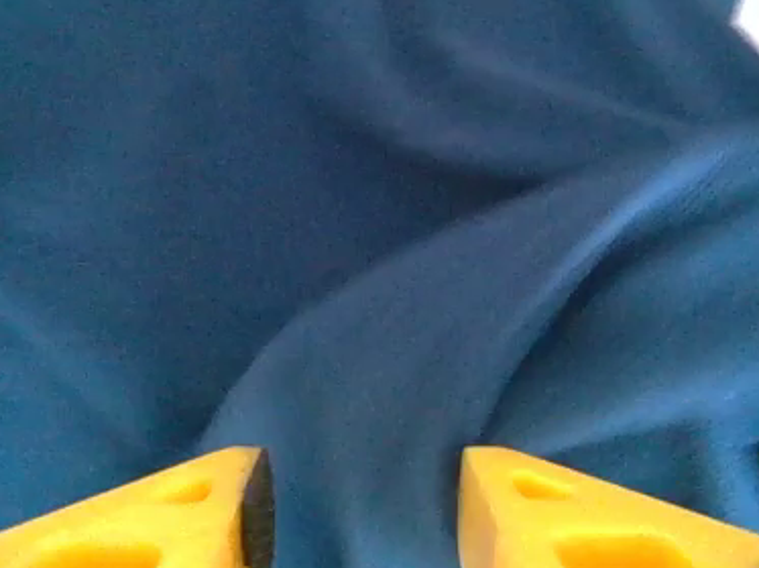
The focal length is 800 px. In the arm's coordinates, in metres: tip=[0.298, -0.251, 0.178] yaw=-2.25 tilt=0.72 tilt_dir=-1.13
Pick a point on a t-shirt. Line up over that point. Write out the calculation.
T-shirt: pixel (208, 9)
Where the gripper would land: (191, 406)
Gap right in the picture ≈ 0.002 m
Gap up in the picture ≈ 0.112 m
Picture right, in the arm's axes = (cos(yaw), sin(yaw)) = (cos(-2.25), sin(-2.25)) = (-0.628, -0.778)
Picture up, in the arm's axes = (-sin(yaw), cos(yaw)) = (0.778, -0.628)
Move = gap right · picture right + gap up · picture up = 0.002 · (-0.628, -0.778) + 0.112 · (0.778, -0.628) = (0.086, -0.072) m
New position = tip + move = (0.298, -0.251) + (0.086, -0.072) = (0.384, -0.323) m
Distance to move = √(0.086² + (-0.072)²) = 0.112 m
Lined up before moving (within 0.02 m)? 0.112 ≥ 0.02, so no
